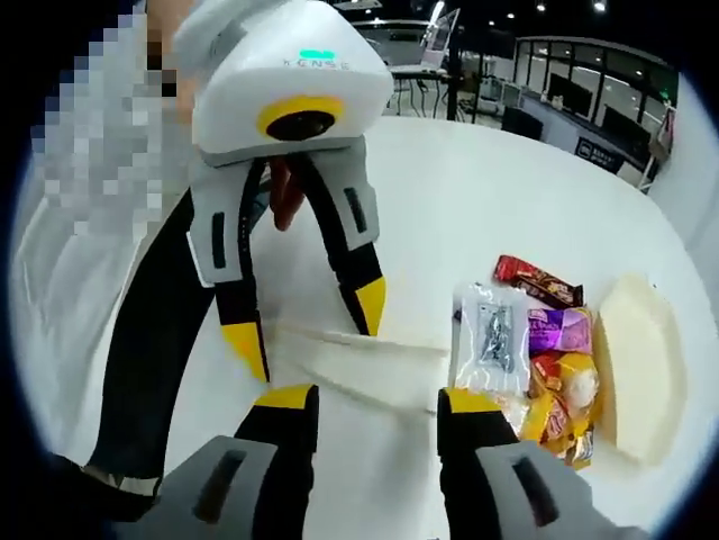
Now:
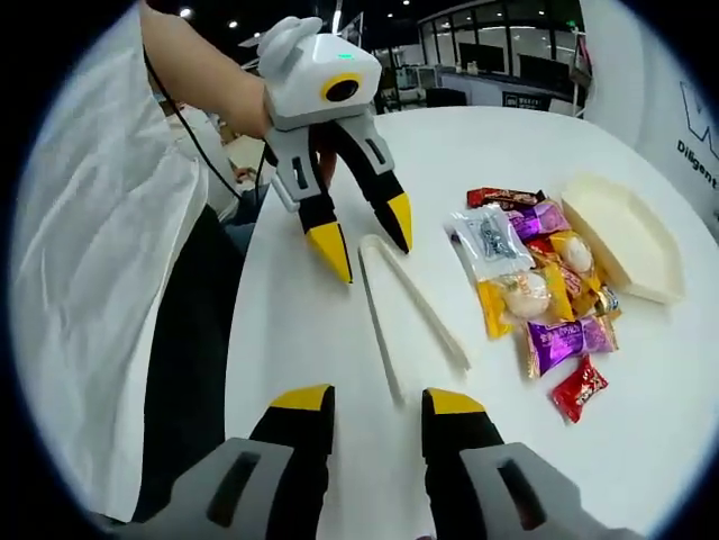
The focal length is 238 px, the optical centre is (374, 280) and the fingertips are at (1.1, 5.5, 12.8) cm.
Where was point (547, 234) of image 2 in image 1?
[562, 353]
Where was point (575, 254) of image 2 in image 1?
[579, 389]
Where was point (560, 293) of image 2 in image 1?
[534, 434]
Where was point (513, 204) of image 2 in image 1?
[545, 294]
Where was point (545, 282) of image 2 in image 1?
[525, 418]
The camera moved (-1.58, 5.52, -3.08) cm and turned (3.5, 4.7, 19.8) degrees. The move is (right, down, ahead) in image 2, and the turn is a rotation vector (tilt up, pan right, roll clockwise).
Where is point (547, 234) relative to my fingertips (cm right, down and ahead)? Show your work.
In image 1: (562, 353)
Lens distortion: too large to triangulate
Estimated depth ≈ 17.2 cm
Right of the camera ≈ 15.8 cm
Down from the camera ≈ -4.2 cm
From the fingertips = (right, down, depth) - fingertips = (15.8, -4.2, 17.2) - (1.1, 5.5, 12.8) = (14.7, -9.7, 4.4) cm
Between the fingers? no
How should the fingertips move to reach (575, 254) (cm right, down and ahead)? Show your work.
In image 1: (579, 389)
Lens distortion: too large to triangulate
Estimated depth ≈ 15.0 cm
Right of the camera ≈ 17.4 cm
Down from the camera ≈ -2.2 cm
From the fingertips = (right, down, depth) - fingertips = (17.4, -2.2, 15.0) - (1.1, 5.5, 12.8) = (16.3, -7.7, 2.2) cm
Between the fingers? no
